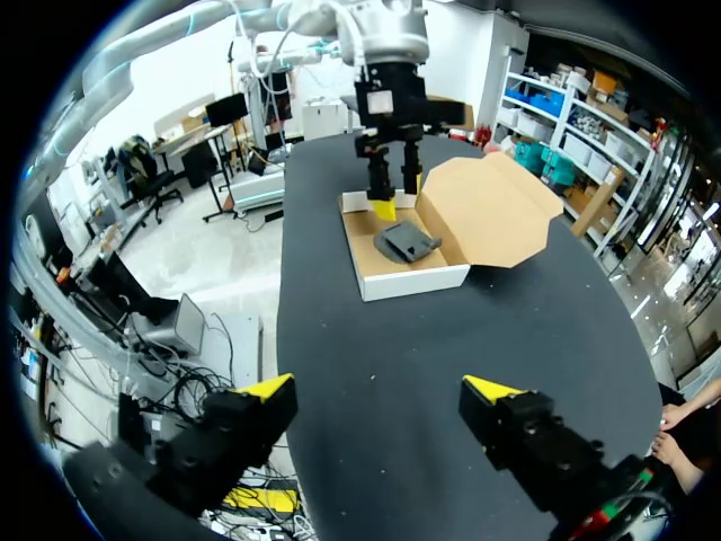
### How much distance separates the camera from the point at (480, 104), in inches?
94.2 in

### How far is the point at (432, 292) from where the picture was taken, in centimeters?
31.6 cm

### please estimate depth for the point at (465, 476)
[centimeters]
17.4 cm

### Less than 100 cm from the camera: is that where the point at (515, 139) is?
No

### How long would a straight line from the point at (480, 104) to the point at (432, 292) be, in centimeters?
368.5 cm

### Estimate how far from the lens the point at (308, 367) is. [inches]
9.6 in

